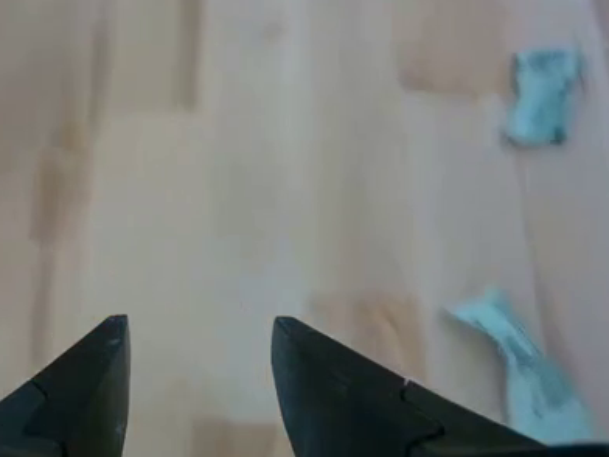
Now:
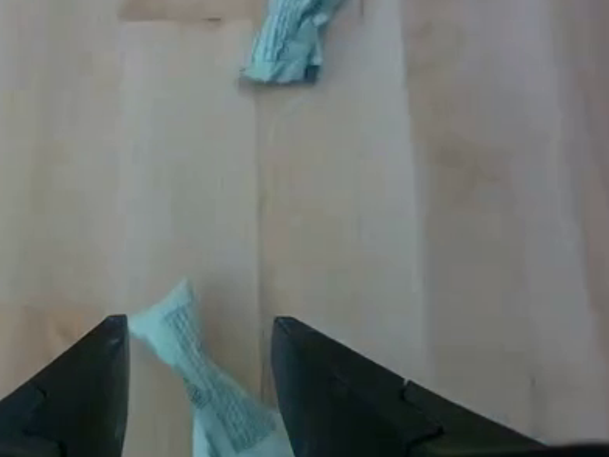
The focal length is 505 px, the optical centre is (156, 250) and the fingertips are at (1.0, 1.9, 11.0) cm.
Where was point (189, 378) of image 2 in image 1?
[523, 348]
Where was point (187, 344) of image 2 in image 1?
[516, 324]
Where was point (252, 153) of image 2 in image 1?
[518, 192]
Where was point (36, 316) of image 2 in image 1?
[364, 307]
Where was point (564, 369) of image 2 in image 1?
out of view
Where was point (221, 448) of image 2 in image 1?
[540, 405]
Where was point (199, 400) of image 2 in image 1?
[532, 365]
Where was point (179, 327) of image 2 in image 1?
[506, 312]
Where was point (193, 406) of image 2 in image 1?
[520, 370]
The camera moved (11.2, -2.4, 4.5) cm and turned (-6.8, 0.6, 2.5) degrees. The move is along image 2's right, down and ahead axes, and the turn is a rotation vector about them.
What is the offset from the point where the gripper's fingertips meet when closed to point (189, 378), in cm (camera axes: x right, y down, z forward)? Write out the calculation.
Match in image 1: (523, 348)
Lens distortion: small
With the camera's turn undone = (523, 348) rotated by (6.8, -0.6, -2.5) degrees = (513, 271)
Disparity in x = 513 − 189 = 324 px
Pixels from centre = 513 − 156 = 357 px
Depth = (focal length × move right − pixels from centre × move ahead) ÷ disparity = (505 × 11.2 − 357 × 4.5) ÷ 324 = (5656 − 1606.5) ÷ 324 = 4049.5 ÷ 324 = 12.5 cm
Right of the camera = (x − centre x) × depth ÷ focal length = (189 − 156) × 12.5 ÷ 505 = 0.8 cm
Down from the camera = (y − centre y) × depth ÷ focal length = (378 − 250) × 12.5 ÷ 505 = 3.2 cm
Offset = (right, down, depth) − fingertips = (0.8, 3.2, 12.5) − (1.0, 1.9, 11.0) = (-0.2, 1.3, 1.5) cm
Is that point where the fingertips would close? maybe
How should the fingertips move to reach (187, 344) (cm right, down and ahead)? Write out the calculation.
Match in image 1: (516, 324)
Lens distortion: small
With the camera's turn undone = (516, 324) rotated by (6.8, -0.6, -2.5) degrees = (507, 248)
Disparity in x = 507 − 187 = 320 px
Pixels from centre = 507 − 156 = 351 px
Depth = (focal length × move right − pixels from centre × move ahead) ÷ disparity = (505 × 11.2 − 351 × 4.5) ÷ 320 = (5656 − 1579.5) ÷ 320 = 4076.5 ÷ 320 = 12.7 cm
Right of the camera = (x − centre x) × depth ÷ focal length = (187 − 156) × 12.7 ÷ 505 = 0.8 cm
Down from the camera = (y − centre y) × depth ÷ focal length = (344 − 250) × 12.7 ÷ 505 = 2.4 cm
Offset = (right, down, depth) − fingertips = (0.8, 2.4, 12.7) − (1.0, 1.9, 11.0) = (-0.2, 0.5, 1.7) cm
Is that point where the fingertips would close? no
